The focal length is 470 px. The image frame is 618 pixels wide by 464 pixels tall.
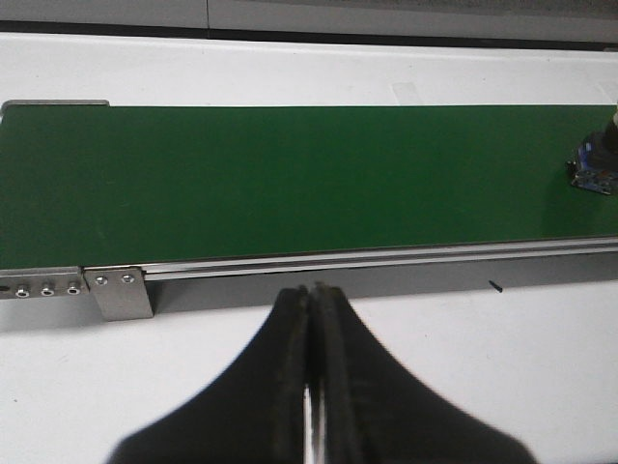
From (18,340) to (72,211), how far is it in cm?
9.9

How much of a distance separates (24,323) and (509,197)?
1.215 ft

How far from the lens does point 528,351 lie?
1.217ft

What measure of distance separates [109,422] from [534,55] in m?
0.639

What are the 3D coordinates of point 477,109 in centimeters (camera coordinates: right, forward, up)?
(15.5, 43.9, 9.3)

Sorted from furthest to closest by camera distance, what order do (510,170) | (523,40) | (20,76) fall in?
(523,40) > (20,76) > (510,170)

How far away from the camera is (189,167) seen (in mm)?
354

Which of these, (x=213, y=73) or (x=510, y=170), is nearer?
(x=510, y=170)

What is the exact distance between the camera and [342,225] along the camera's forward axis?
0.337 metres

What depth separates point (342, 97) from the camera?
1.753 ft

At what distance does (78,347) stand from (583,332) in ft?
1.267

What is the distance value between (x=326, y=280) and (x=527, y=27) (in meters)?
0.466

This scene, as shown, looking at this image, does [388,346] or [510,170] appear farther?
[510,170]

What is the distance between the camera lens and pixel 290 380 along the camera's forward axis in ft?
0.252

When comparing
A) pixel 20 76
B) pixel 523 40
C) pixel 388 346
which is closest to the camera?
pixel 388 346

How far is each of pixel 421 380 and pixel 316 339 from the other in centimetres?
26.7

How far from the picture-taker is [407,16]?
591 mm

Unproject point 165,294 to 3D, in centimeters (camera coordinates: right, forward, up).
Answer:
(-11.0, 36.2, -6.4)

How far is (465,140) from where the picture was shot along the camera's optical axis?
411 millimetres

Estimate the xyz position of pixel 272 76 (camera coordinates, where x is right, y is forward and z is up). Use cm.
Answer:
(-4.2, 54.1, 15.2)

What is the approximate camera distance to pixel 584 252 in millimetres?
377

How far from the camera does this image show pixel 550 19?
0.619 metres
